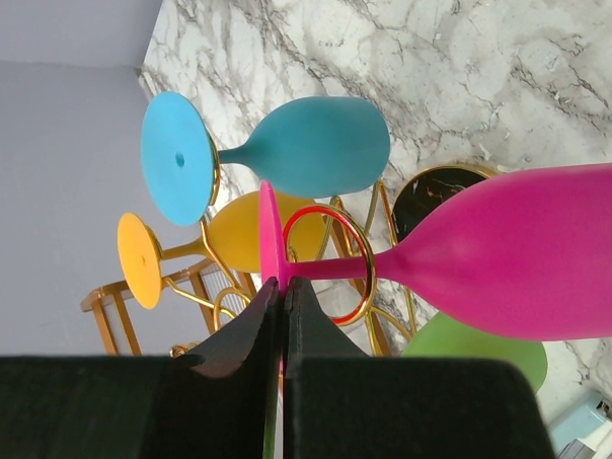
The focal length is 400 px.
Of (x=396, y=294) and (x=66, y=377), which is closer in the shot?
(x=66, y=377)

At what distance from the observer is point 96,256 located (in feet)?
2.317

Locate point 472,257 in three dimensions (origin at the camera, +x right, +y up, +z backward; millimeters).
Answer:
(64, -11, -151)

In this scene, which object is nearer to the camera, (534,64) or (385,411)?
(385,411)

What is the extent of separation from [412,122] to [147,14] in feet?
2.248

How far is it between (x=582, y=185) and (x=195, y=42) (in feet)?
2.401

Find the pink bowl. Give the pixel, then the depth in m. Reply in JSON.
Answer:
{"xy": [526, 253], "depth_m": 0.145}

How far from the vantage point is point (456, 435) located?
0.029m

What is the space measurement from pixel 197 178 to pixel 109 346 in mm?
358

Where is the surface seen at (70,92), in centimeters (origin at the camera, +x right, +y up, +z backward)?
(-49.4, 28.7, -83.2)

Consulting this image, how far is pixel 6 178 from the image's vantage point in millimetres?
684

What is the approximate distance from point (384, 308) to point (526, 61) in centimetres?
32.7

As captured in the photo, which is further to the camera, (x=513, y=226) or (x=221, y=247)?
(x=221, y=247)

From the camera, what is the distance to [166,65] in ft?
2.698

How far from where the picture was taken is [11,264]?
62.8cm

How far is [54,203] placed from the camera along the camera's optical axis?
2.327 ft

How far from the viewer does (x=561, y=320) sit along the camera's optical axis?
0.149 meters

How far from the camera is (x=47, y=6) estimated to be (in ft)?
2.416
